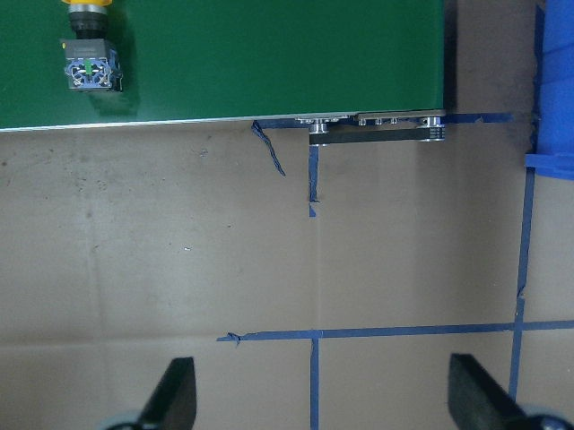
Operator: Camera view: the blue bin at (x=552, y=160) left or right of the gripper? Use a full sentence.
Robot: Relative to the gripper, the blue bin at (x=552, y=160) is on the right.
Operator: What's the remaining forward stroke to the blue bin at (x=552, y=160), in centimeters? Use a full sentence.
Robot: Along where the gripper points, the separation between its tips and the blue bin at (x=552, y=160) is 25.6 centimeters.
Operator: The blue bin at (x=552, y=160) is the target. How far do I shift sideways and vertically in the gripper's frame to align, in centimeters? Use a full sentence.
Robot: The in-plane displacement from the gripper axis to the blue bin at (x=552, y=160) amounts to 24.4 centimeters right and 8.3 centimeters up.
